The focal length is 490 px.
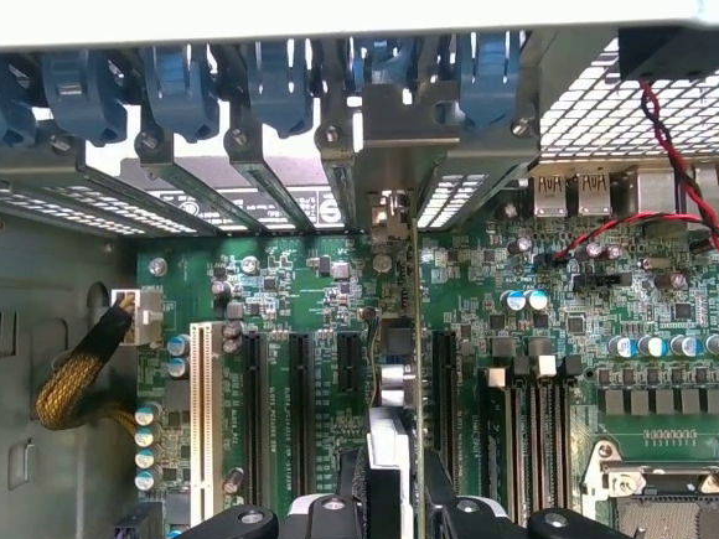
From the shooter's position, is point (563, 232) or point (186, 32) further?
point (563, 232)

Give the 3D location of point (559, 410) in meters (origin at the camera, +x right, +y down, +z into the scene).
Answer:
(0.085, 0.060, 0.206)

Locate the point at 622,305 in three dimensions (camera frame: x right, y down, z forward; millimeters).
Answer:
(114, 16, 212)

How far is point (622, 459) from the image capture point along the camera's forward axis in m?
0.206

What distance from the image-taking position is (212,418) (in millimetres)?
202

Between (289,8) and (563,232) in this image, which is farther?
(563,232)

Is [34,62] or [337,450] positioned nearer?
[34,62]

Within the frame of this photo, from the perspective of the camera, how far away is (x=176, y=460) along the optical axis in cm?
21.0

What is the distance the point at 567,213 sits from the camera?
0.657ft

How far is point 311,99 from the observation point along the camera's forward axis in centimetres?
10.2

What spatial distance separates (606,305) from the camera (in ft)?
0.696

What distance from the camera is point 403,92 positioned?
0.105 meters

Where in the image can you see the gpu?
(387,455)

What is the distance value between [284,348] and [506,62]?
0.155 meters

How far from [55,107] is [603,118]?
0.461 feet

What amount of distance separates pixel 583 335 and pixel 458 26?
7.01 inches

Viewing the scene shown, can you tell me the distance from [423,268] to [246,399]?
0.097m

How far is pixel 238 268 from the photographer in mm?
218
